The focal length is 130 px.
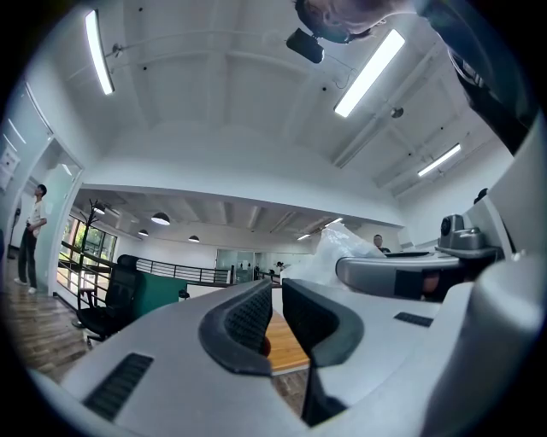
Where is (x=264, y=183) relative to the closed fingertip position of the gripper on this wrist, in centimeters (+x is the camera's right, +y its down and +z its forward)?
(-15.4, -59.9, 187.8)

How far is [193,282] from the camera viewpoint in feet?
3.952

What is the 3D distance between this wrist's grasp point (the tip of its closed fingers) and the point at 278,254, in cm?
698.6

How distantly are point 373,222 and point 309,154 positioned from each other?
7.064 ft

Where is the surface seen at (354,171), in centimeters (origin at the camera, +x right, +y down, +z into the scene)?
(207.4, -120.3, 290.9)

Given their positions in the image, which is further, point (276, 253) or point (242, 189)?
point (276, 253)

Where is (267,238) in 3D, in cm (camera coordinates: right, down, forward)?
(-36.7, 115.4, 699.4)

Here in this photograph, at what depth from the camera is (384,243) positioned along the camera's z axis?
397.8 cm

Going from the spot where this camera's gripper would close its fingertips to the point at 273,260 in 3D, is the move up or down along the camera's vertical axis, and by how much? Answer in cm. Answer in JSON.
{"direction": "down", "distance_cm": 225.2}

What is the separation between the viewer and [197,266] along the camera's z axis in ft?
19.412

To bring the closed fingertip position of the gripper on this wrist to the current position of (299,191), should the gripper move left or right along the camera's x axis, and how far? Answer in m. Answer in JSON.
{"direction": "right", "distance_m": 0.427}

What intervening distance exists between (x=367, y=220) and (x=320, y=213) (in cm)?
128.5

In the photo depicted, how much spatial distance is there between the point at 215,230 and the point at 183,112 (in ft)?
18.006

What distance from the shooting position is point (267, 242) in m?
6.946

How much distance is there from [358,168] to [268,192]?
2661mm

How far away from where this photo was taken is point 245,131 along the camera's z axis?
2.295 metres

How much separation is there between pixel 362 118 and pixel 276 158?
192.1 cm

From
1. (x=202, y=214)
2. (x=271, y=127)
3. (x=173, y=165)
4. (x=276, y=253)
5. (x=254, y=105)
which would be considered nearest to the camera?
(x=173, y=165)

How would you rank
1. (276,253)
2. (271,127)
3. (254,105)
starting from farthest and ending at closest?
(276,253), (271,127), (254,105)

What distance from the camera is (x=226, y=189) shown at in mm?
1761

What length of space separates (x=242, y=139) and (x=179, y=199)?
3.887m

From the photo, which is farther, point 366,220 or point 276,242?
point 276,242

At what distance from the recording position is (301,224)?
6238 mm

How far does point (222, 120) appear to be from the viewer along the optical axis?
2.106 meters

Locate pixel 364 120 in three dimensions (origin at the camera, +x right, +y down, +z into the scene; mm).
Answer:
(1791, -1920, 1873)

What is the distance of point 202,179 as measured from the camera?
171.0cm

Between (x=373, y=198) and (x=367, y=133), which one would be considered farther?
(x=373, y=198)
